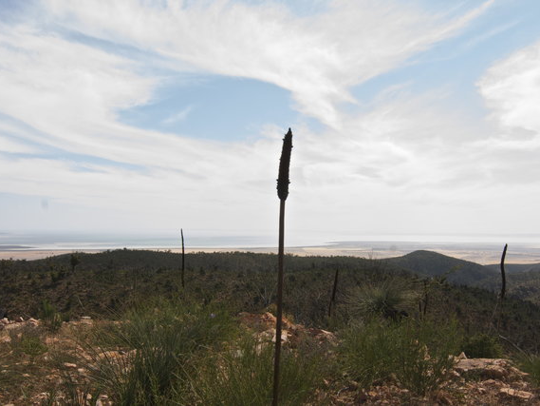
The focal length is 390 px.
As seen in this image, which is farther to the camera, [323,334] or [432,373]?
[323,334]

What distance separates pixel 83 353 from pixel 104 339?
1.09m

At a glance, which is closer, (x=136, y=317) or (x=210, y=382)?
(x=210, y=382)

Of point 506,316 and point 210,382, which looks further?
point 506,316

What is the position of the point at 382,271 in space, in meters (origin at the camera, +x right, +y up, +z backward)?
(9.95, -6.03, -34.36)

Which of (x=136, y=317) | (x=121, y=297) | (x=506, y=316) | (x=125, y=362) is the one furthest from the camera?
(x=506, y=316)

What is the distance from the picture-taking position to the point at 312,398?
4.09 m

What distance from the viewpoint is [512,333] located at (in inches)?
1012

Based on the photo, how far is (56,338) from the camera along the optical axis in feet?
30.1

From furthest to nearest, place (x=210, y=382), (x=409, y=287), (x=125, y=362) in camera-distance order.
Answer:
(x=409, y=287) > (x=125, y=362) > (x=210, y=382)

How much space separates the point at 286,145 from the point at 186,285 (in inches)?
970

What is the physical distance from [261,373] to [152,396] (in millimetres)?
1337

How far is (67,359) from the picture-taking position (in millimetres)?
5635

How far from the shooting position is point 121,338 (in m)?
5.97

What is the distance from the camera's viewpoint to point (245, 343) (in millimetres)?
4553

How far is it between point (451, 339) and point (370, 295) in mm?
7180

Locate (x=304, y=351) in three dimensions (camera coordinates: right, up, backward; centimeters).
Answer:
(42, -183, -484)

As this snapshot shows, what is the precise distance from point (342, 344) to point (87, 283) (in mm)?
23481

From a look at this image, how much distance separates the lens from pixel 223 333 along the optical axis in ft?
20.9

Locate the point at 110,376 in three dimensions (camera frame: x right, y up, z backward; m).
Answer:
(-1.81, -1.97, -4.53)

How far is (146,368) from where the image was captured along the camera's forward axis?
4556 millimetres

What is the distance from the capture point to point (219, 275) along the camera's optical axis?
3101 cm

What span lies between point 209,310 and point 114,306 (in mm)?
17437
